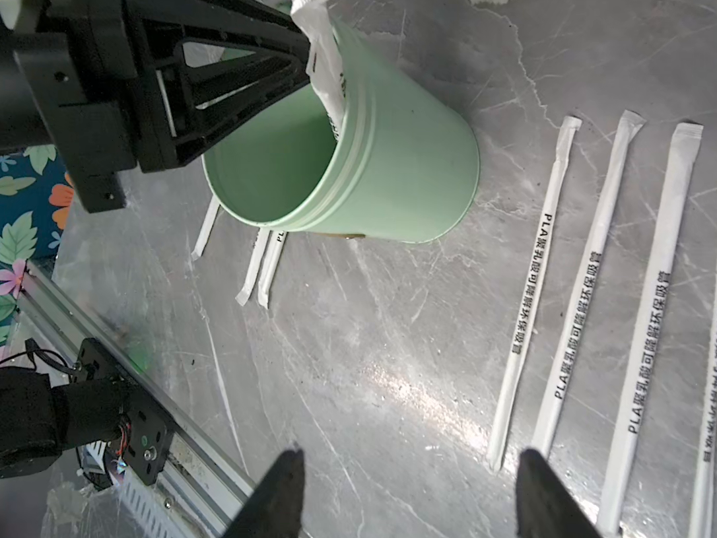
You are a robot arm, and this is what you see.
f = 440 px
(1) fingers to the mint-green cup how far
(in meters) No need to be exact. Digits only.
Solution: 0.16
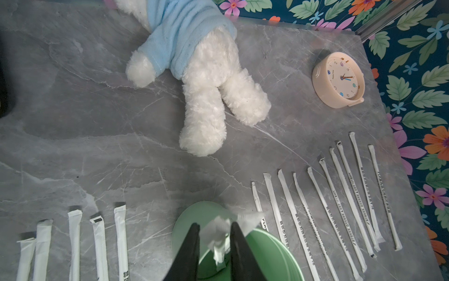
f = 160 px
(2) fingers to the blue shirt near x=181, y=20 how far
(in meters) No need to be exact. Digits only.
Solution: 0.23
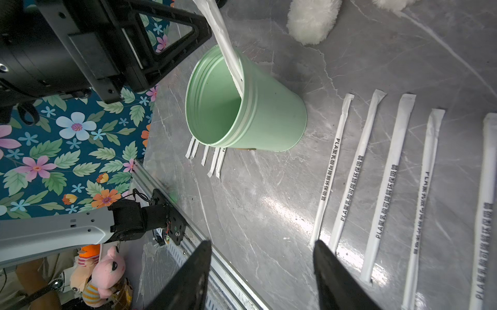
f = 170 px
(3) fingers to the mint-green cup how far
(in meters) No need to be exact. Digits only.
Solution: 0.13
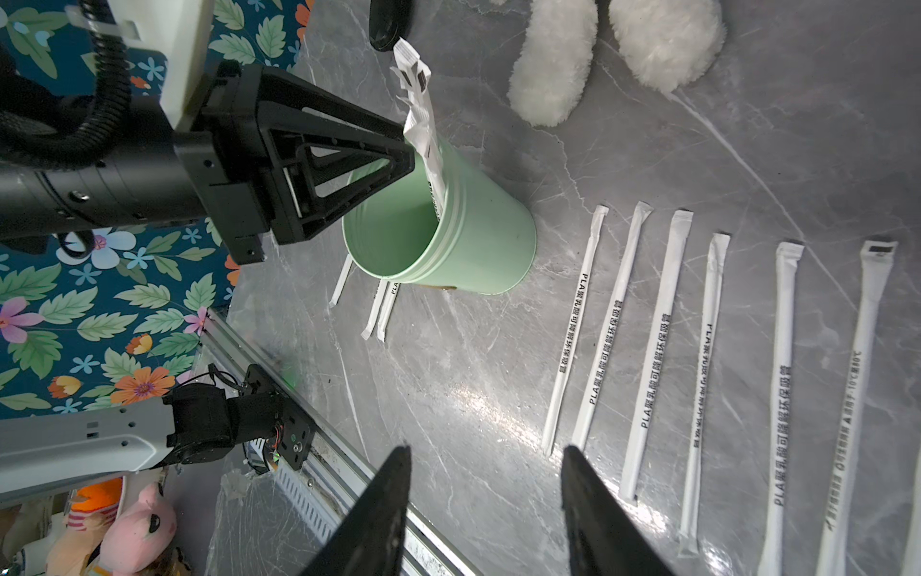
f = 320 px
(4) fingers to the mint-green cup how far
(in meters) No need to be exact. Digits only.
Solution: 0.16
